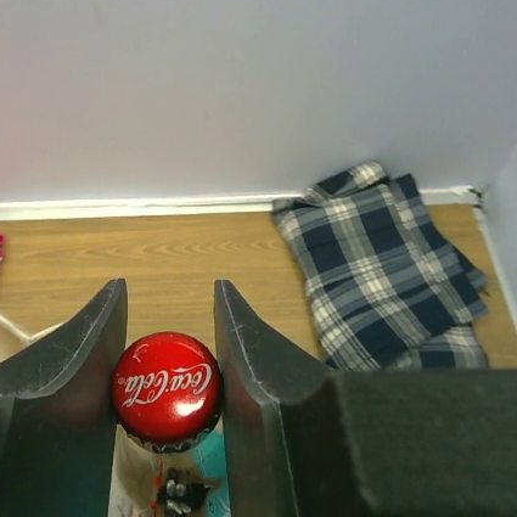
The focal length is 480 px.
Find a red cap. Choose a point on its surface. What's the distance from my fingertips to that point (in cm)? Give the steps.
Where the fingertips would meet: pixel (169, 290), depth ≈ 14.9 cm
Red cap: pixel (166, 376), depth ≈ 11.0 cm
Ahead = object depth − fingertip depth = 11.0 − 14.9 = -3.9 cm
Right of the fingertips ≈ 0.1 cm
Down from the fingertips ≈ 1.5 cm
Distance = √(ahead² + right² + down²) = √((-3.9)² + 0.1² + 1.5²) = 4.2 cm
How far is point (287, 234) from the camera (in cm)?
69.7
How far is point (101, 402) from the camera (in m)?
0.098
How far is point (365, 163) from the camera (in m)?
0.696
